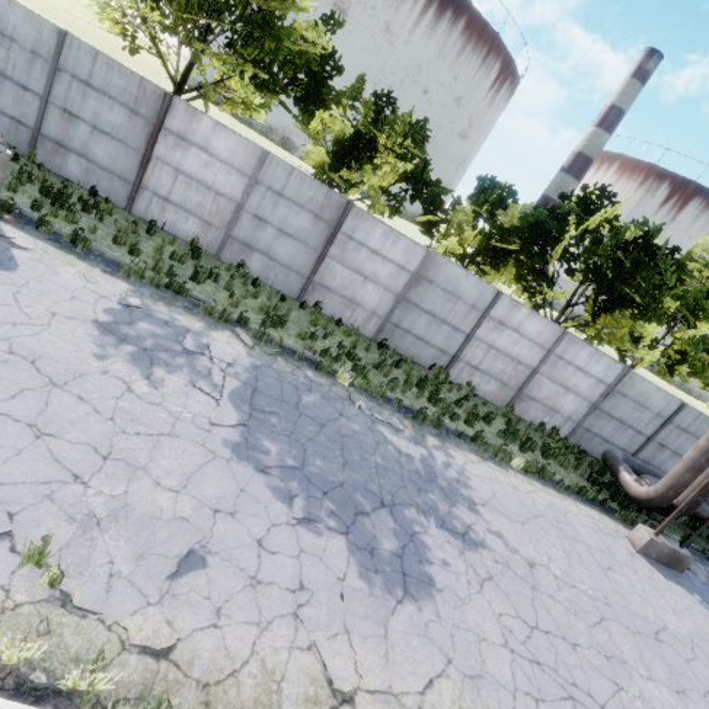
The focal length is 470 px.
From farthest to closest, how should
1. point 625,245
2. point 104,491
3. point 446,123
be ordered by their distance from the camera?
point 446,123, point 625,245, point 104,491

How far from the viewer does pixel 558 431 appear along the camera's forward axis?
57.4 feet

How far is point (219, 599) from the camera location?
5582 millimetres

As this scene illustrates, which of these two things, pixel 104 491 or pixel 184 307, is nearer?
pixel 104 491

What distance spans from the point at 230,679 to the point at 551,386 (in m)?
15.0

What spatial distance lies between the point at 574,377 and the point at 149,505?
15.2 meters

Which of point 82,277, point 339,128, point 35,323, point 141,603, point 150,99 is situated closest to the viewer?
point 141,603

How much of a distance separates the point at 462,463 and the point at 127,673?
876 cm

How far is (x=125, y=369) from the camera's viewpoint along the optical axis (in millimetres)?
8269

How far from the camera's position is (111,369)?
808 centimetres

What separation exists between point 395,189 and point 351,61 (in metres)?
19.5

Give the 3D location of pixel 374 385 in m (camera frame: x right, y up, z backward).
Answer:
(0.59, -0.81, -12.50)

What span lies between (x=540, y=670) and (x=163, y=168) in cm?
1519

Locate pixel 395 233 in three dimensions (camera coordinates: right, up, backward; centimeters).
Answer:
(133, 383, -1459)

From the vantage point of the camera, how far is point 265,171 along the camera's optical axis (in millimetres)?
14125

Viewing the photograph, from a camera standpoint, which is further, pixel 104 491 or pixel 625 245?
pixel 625 245

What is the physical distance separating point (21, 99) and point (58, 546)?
13.7 metres

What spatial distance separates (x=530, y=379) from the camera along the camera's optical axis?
55.1ft

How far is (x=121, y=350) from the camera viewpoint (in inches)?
341

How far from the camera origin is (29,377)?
7.02 metres

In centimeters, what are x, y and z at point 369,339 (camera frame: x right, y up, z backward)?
(56, 52, -1625)

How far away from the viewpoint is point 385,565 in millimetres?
7380

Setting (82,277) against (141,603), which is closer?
(141,603)
